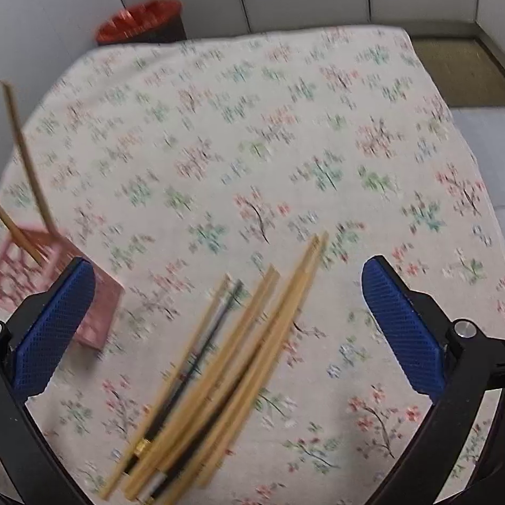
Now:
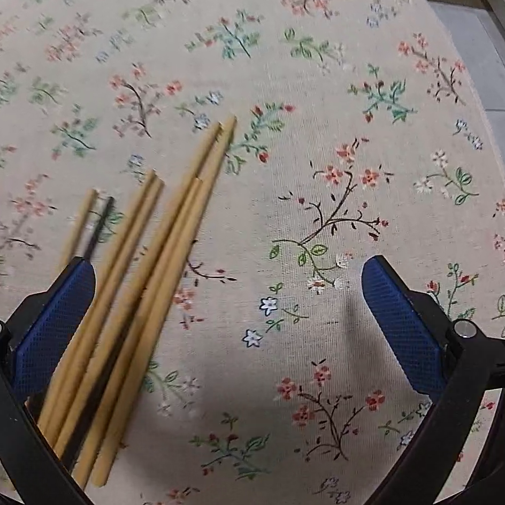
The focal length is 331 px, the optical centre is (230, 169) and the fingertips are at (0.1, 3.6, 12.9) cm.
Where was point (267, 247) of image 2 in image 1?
[346, 314]
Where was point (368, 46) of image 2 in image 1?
[415, 178]
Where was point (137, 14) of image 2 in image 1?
[250, 147]
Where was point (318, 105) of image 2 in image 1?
[381, 223]
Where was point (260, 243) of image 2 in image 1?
[342, 312]
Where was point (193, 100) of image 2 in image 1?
[298, 219]
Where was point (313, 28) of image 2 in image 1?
[378, 166]
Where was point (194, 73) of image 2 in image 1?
[297, 199]
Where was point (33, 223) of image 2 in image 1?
[173, 295]
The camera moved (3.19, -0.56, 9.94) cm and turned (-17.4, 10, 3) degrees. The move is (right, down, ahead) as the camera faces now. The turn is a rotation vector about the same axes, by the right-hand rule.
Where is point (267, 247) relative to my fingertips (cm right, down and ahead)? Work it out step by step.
Same point in image 1: (346, 314)
Lens distortion: too large to triangulate
Depth by eye ≈ 16.1 cm
Right of the camera = (x - centre x) × depth / focal length = (267 - 230) × 16.1 / 331 = 1.8 cm
Down from the camera = (y - centre y) × depth / focal length = (247 - 169) × 16.1 / 331 = 3.8 cm
From the fingertips = (right, down, depth) - fingertips = (1.8, 3.8, 16.1) - (0.1, 3.6, 12.9) = (1.7, 0.2, 3.2) cm
Is that point where the fingertips would close? no
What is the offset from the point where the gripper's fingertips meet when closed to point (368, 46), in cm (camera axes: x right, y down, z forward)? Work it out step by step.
Same point in image 1: (415, 178)
Lens distortion: too large to triangulate
Depth by eye ≈ 19.9 cm
Right of the camera ≈ 9.4 cm
Down from the camera ≈ -8.3 cm
From the fingertips = (right, down, depth) - fingertips = (9.4, -8.3, 19.9) - (0.1, 3.6, 12.9) = (9.3, -11.9, 7.0) cm
Is that point where the fingertips would close? no
